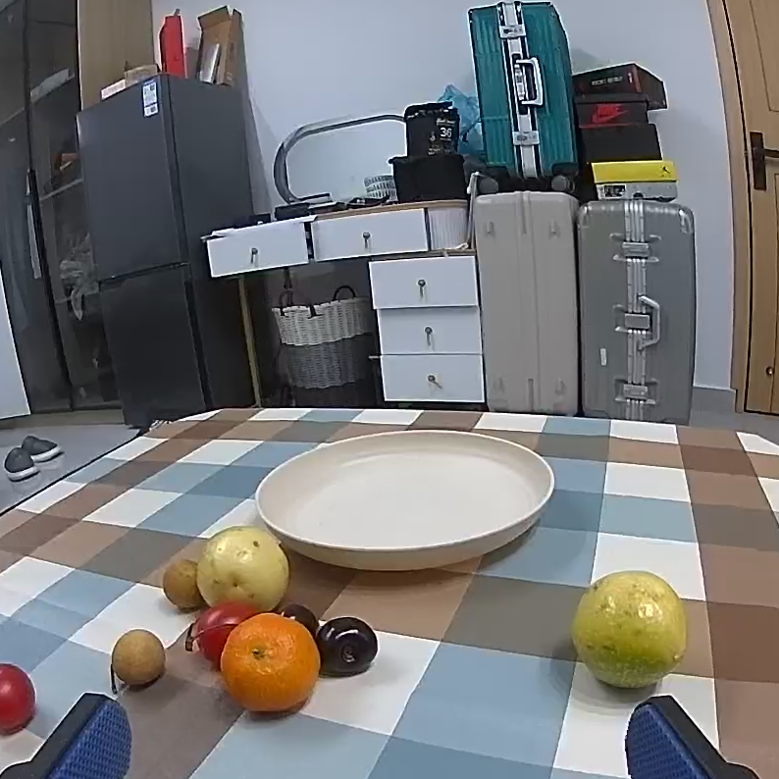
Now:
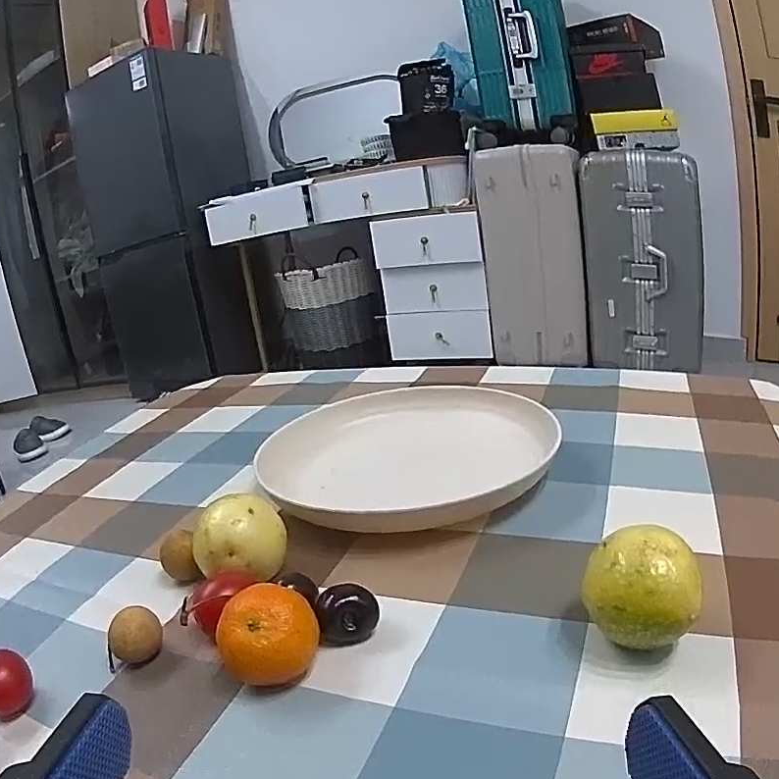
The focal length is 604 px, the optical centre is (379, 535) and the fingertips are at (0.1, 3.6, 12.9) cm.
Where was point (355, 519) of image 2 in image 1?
[355, 556]
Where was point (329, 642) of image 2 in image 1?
[328, 672]
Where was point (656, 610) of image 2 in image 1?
[643, 650]
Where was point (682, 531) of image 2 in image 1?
[668, 577]
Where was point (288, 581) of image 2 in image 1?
[290, 612]
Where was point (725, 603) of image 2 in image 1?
[707, 646]
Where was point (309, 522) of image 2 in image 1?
[309, 557]
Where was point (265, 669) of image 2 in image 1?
[267, 696]
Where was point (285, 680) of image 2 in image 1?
[285, 707]
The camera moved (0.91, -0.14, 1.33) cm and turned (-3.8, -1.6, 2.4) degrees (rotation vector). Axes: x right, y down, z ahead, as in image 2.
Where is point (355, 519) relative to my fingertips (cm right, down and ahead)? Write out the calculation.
Match in image 1: (355, 556)
Lens distortion: small
Corrected for the turn = (355, 556) rotated by (3.8, 1.6, -2.4) degrees = (372, 517)
Parallax in x = 372 - 355 = 17 px
Pixels from centre = 372 - 379 = -7 px
Depth = (focal length × move right - pixels from centre × move ahead) / parallax = (604 × 0.91 - (-7) × 1.33) / 17 = (549.64 - (-9.31)) / 17 = 558.95 / 17 = 32.9 cm
Right of the camera = (x - centre x) × depth / focal length = (355 - 379) × 32.9 / 604 = -1.3 cm
Down from the camera = (y - centre y) × depth / focal length = (519 - 535) × 32.9 / 604 = -0.9 cm
From the fingertips = (right, down, depth) - fingertips = (-1.3, -0.9, 32.9) - (0.1, 3.6, 12.9) = (-1.4, -4.5, 20.0) cm
Between the fingers? no
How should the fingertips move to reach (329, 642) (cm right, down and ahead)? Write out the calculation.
Match in image 1: (328, 672)
Lens distortion: small
Corrected for the turn = (328, 672) rotated by (3.8, 1.6, -2.4) degrees = (350, 632)
Parallax in x = 350 - 329 = 21 px
Pixels from centre = 350 - 379 = -29 px
Depth = (focal length × move right - pixels from centre × move ahead) / parallax = (604 × 0.91 - (-29) × 1.33) / 21 = (549.64 - (-38.57)) / 21 = 588.21 / 21 = 28.0 cm
Right of the camera = (x - centre x) × depth / focal length = (329 - 379) × 28.0 / 604 = -2.3 cm
Down from the camera = (y - centre y) × depth / focal length = (642 - 535) × 28.0 / 604 = 5.0 cm
From the fingertips = (right, down, depth) - fingertips = (-2.3, 5.0, 28.0) - (0.1, 3.6, 12.9) = (-2.4, 1.4, 15.1) cm
Between the fingers? no
